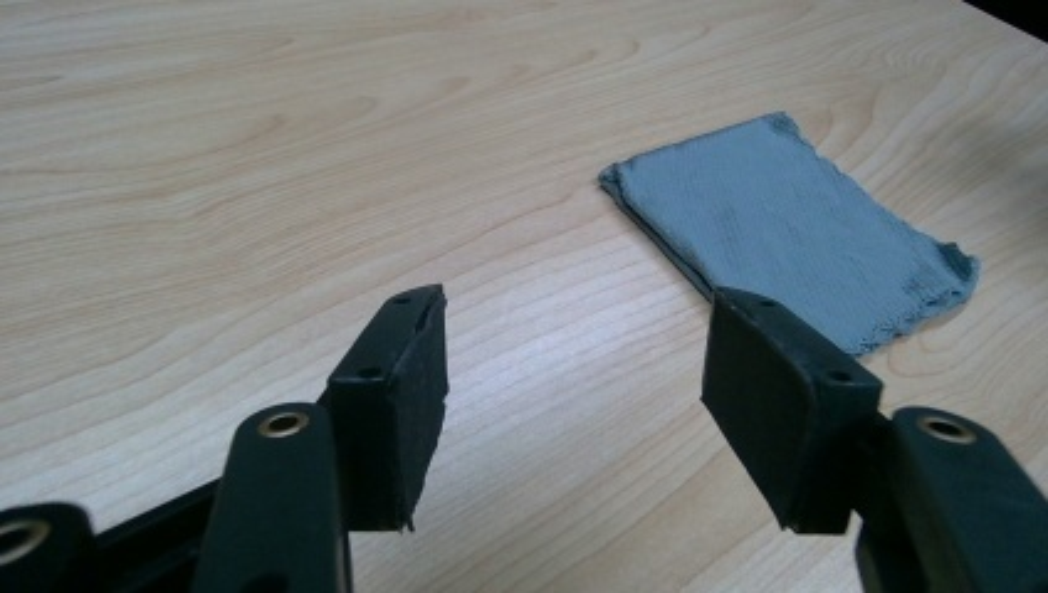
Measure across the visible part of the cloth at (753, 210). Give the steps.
Physical span ~ 12.8 cm
Edges: (669, 146), (908, 330)
Apparent span = sqrt((908 - 669)**2 + (330 - 146)**2) = 302 px
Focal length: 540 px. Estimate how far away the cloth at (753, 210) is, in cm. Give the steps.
Depth = focal length * physical span / apparent span = 540 * 12.8 / 302 = 22.9 cm
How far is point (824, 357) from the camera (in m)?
0.07
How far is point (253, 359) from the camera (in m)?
0.17
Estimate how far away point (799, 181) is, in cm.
25.9
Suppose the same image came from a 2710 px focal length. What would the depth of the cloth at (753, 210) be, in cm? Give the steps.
Depth = focal length * physical span / apparent span = 2710 * 12.8 / 302 = 114.9 cm
